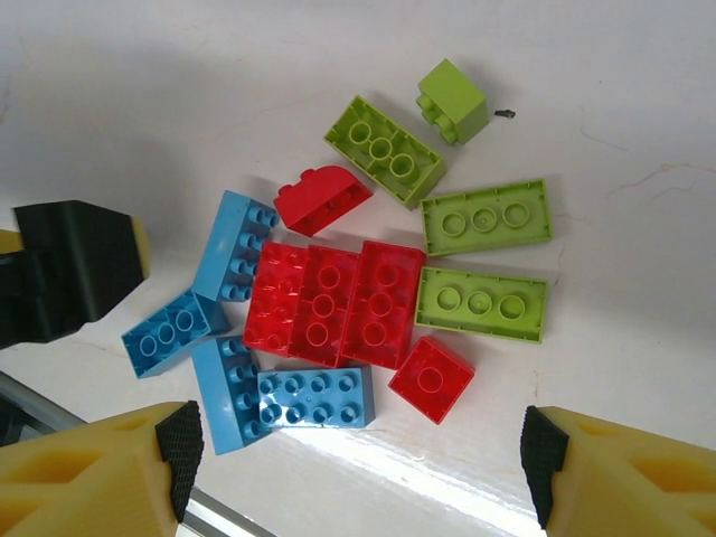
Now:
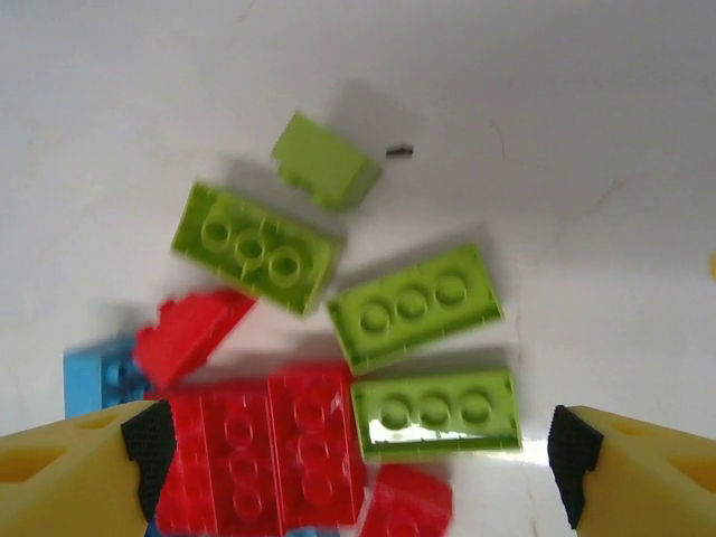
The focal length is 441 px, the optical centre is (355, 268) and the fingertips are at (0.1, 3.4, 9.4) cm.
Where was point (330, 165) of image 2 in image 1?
[458, 98]
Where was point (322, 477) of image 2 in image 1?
[381, 328]
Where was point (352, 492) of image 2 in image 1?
[400, 344]
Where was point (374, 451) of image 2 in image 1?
[424, 321]
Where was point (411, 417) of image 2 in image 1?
[460, 303]
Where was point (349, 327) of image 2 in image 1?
[433, 225]
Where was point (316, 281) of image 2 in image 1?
[419, 182]
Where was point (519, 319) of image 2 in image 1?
[563, 252]
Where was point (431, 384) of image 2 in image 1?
[483, 282]
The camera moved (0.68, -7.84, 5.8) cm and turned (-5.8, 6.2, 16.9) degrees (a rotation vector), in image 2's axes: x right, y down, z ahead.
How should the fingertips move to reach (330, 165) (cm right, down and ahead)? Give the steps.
In image 1: (458, 98)
Lens distortion: small
With the camera's turn undone = (458, 98) rotated by (5.8, -6.2, -16.9) degrees = (351, 31)
Disparity in y = 31 - 165 = -134 px
Pixels from centre = 31 - 268 = -237 px
Depth = (focal length * move down - pixels from centre * move ahead) / disparity = (441 * (-7.84) - (-237) * 5.8) / (-134) = (-3457.44 - (-1374.6)) / (-134) = -2082.84 / (-134) = 15.5 cm
Right of the camera = (x - centre x) * depth / focal length = (330 - 355) * 15.5 / 441 = -0.9 cm
Down from the camera = (y - centre y) * depth / focal length = (165 - 268) * 15.5 / 441 = -3.6 cm
Offset = (right, down, depth) - fingertips = (-0.9, -3.6, 15.5) - (0.1, 3.4, 9.4) = (-1.0, -7.0, 6.1) cm
Between the fingers? no
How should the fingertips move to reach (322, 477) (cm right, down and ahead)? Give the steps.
In image 1: (381, 328)
Lens distortion: small
With the camera's turn undone = (381, 328) rotated by (5.8, -6.2, -16.9) degrees = (344, 280)
Disparity in y = 280 - 477 = -197 px
Pixels from centre = 280 - 268 = 12 px
Depth = (focal length * move down - pixels from centre * move ahead) / disparity = (441 * (-7.84) - 12 * 5.8) / (-197) = (-3457.44 - 69.6) / (-197) = -3527.04 / (-197) = 17.9 cm
Right of the camera = (x - centre x) * depth / focal length = (322 - 355) * 17.9 / 441 = -1.3 cm
Down from the camera = (y - centre y) * depth / focal length = (477 - 268) * 17.9 / 441 = 8.5 cm
Offset = (right, down, depth) - fingertips = (-1.3, 8.5, 17.9) - (0.1, 3.4, 9.4) = (-1.4, 5.1, 8.5) cm
Between the fingers? no
